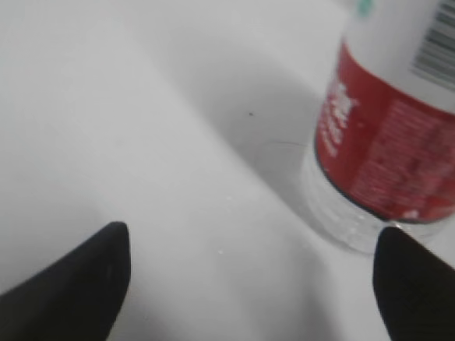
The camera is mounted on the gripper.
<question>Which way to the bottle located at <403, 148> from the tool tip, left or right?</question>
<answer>The answer is right.</answer>
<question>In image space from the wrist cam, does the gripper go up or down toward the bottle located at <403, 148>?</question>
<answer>Direction: up.</answer>
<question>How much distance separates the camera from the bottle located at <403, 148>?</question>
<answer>Roughly 4.1 inches from the viewpoint.</answer>
